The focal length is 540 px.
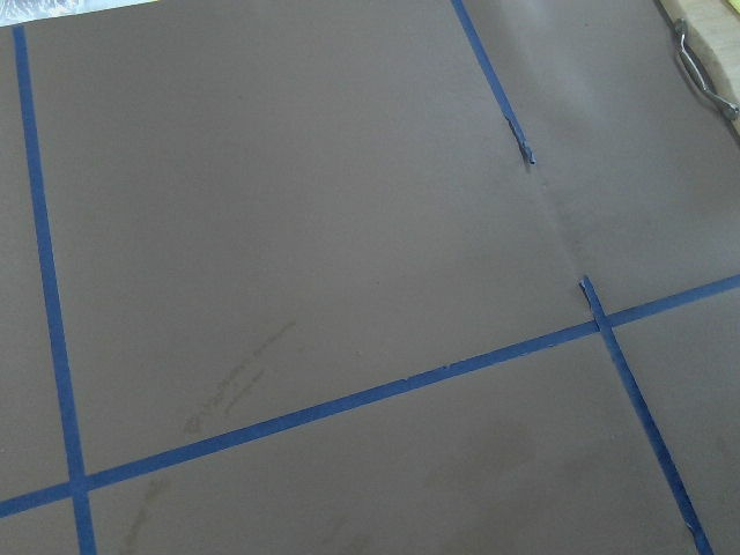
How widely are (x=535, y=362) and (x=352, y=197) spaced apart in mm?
198

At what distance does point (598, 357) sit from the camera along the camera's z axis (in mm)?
421

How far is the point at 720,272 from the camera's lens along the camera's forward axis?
45.6 cm

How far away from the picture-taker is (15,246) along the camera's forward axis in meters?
0.408

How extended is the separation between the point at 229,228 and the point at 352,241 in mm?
98

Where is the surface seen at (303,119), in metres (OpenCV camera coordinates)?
(-0.058, -0.140, 0.467)

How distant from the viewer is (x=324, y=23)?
1.651ft

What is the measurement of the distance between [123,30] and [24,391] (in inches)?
12.62

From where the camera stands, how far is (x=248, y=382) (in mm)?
391

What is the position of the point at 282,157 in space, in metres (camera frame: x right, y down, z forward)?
(-0.074, -0.104, 0.453)

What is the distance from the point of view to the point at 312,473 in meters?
0.375

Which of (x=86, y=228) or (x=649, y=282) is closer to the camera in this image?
(x=86, y=228)

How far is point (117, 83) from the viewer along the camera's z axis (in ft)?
1.516

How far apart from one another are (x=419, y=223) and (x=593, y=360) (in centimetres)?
17.5

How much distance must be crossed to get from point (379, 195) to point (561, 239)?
0.157 m

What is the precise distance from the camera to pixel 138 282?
0.408 metres

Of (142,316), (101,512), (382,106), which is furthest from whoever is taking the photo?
(382,106)

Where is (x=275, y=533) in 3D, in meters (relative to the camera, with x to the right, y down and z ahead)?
(-0.064, 0.170, 0.360)

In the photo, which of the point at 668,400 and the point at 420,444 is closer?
the point at 420,444

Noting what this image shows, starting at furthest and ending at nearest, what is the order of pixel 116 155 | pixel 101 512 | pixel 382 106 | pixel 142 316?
1. pixel 382 106
2. pixel 116 155
3. pixel 142 316
4. pixel 101 512

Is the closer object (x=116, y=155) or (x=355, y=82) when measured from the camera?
(x=116, y=155)

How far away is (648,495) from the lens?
390 millimetres
